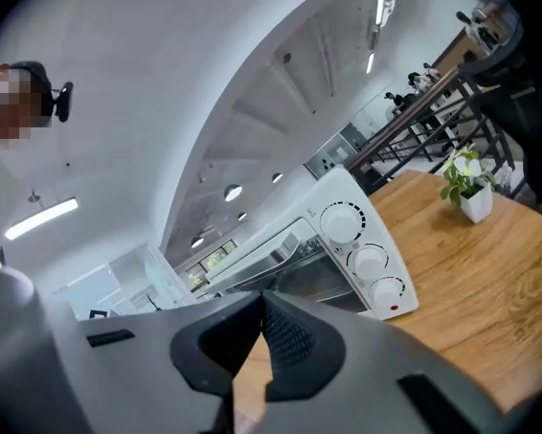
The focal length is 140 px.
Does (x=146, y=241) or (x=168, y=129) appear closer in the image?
(x=168, y=129)

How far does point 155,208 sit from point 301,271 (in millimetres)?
2844

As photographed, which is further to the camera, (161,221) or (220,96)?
(161,221)

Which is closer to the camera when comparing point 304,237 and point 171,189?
point 304,237

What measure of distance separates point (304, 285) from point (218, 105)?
1.566 meters

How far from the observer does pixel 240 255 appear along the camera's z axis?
0.270 m

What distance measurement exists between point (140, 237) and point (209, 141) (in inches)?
104.07

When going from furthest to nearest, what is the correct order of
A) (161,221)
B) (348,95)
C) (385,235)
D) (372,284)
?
(348,95) > (161,221) > (372,284) > (385,235)

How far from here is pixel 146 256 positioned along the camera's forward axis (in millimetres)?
2621

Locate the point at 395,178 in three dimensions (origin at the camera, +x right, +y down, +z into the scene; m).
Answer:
(0.713, -0.220, 0.663)

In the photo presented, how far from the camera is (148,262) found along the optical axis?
2.682 m

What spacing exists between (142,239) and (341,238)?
3.645 m

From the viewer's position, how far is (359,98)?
11.957 ft

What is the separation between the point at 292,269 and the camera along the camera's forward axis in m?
0.521

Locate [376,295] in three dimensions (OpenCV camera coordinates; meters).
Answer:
(0.154, 0.112, 0.166)

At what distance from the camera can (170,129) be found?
1373 millimetres

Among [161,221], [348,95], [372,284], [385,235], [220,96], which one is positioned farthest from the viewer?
[348,95]

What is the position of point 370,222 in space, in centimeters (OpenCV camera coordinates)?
(11.4, 0.6, 14.8)

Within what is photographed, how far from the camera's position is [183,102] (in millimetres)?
1172

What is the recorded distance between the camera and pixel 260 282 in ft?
1.526

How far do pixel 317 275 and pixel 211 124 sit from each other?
5.231 ft

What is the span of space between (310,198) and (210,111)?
1497 millimetres

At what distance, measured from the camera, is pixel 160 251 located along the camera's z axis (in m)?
2.807
